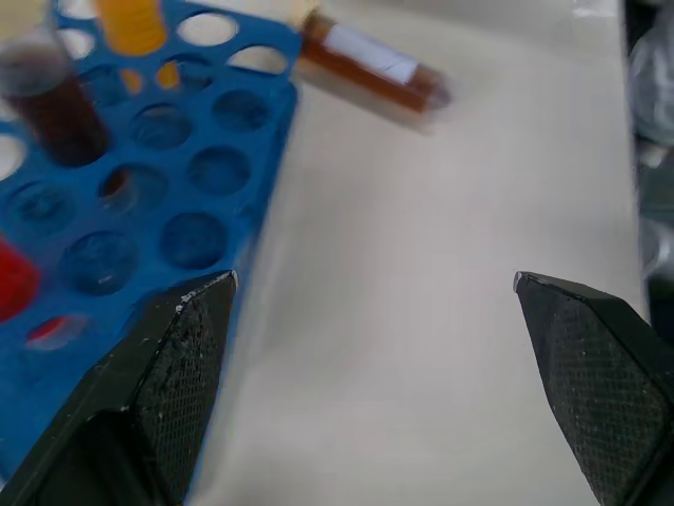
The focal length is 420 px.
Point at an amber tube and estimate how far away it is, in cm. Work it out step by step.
Position in the image: (340, 50)
Endpoints: (302, 31), (448, 103)
Span in the image = sqrt((448 - 302)^2 + (103 - 31)^2) = 163 px
True span ≈ 10.2 cm
Depth = focal length * true span / span in the image = 420 * 10.2 / 163 = 26.3 cm
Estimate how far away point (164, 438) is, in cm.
6.4
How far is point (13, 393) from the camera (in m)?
0.155
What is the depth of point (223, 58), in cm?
21.8
